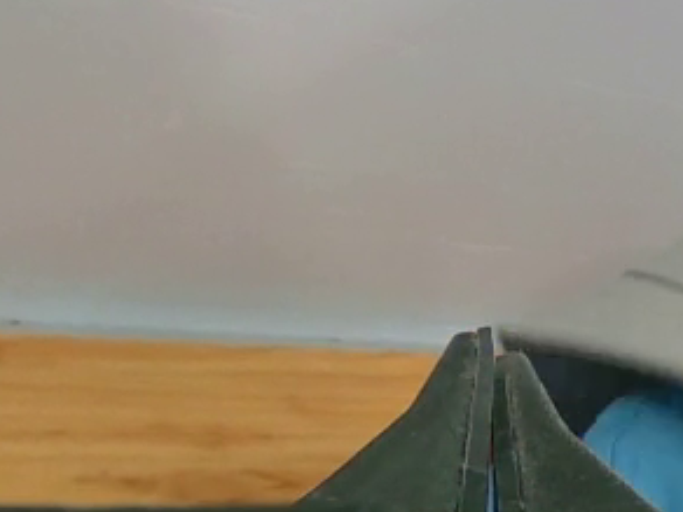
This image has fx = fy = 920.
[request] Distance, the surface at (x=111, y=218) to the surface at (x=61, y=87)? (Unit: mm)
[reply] 98 millimeters.
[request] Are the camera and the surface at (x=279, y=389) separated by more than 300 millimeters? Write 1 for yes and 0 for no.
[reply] 1
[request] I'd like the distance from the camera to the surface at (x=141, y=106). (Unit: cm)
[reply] 61.1 centimeters.
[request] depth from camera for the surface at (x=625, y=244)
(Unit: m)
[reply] 0.756 meters.
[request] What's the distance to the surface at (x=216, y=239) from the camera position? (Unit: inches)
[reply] 26.6 inches.
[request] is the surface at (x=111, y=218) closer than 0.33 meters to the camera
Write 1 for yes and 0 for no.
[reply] 0
